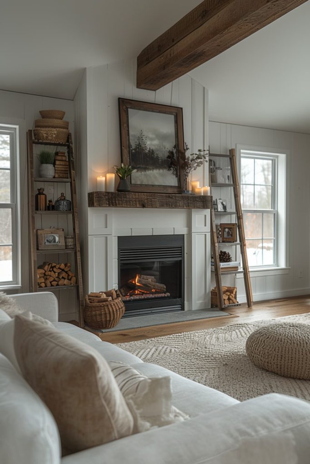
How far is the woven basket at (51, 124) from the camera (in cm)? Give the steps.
Opposite edges: (34, 122), (68, 124)
Physical span ≈ 37.4 cm
Apparent span = sqrt((68 - 34)^2 + (124 - 122)^2) = 34 px
Focal length ≈ 410 px
Depth = focal length * physical span / apparent span = 410 * 37.4 / 34 = 451.0 cm
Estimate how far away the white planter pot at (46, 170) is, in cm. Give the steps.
Opposite edges: (39, 171), (54, 171)
Physical span ≈ 17.1 cm
Apparent span = 54 - 39 = 15 px
Depth = focal length * physical span / apparent span = 410 * 17.1 / 15 = 467.4 cm
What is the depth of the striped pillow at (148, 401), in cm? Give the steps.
Opposite edges: (114, 362), (145, 430)
Physical span ≈ 19.4 cm
Apparent span = sqrt((145 - 114)^2 + (430 - 362)^2) = 75 px
Depth = focal length * physical span / apparent span = 410 * 19.4 / 75 = 106.1 cm
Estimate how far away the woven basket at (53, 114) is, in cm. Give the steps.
Opposite edges: (39, 113), (64, 115)
Physical span ≈ 28.1 cm
Apparent span = sqrt((64 - 39)^2 + (115 - 113)^2) = 25 px
Depth = focal length * physical span / apparent span = 410 * 28.1 / 25 = 460.8 cm
